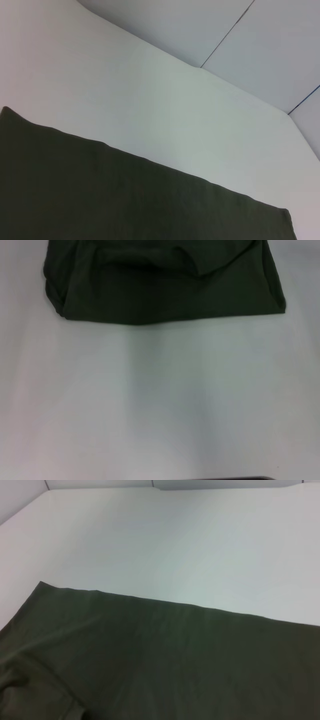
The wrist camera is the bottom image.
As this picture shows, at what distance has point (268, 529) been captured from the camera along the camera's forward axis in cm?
62.4

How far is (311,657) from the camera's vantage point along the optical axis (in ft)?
1.268

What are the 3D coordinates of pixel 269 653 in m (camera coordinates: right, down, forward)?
(0.140, 0.069, 0.401)

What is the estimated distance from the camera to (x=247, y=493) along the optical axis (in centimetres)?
76.4

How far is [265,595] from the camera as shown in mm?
485

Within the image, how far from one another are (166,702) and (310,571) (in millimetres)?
326

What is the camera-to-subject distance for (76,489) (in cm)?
101.3

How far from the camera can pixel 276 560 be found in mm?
544

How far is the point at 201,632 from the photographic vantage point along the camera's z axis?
451 mm

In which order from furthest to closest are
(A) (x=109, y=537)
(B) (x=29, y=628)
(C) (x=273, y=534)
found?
(A) (x=109, y=537)
(C) (x=273, y=534)
(B) (x=29, y=628)

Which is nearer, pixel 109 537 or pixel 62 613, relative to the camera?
pixel 62 613

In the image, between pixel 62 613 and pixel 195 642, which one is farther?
pixel 62 613

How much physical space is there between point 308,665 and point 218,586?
0.197 meters

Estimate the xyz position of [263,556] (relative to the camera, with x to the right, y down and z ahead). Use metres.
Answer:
(0.185, -0.083, 0.561)

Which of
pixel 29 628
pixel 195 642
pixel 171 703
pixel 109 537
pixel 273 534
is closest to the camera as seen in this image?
pixel 171 703

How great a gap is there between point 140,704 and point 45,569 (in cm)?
42.4

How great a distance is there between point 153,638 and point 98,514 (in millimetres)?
508

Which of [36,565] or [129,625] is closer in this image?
[129,625]

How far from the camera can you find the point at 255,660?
39.7 cm

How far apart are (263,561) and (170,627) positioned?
219 millimetres

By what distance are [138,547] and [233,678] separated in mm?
385

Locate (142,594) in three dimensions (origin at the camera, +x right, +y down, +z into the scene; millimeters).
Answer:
(-37, -12, 545)

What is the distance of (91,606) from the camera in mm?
539
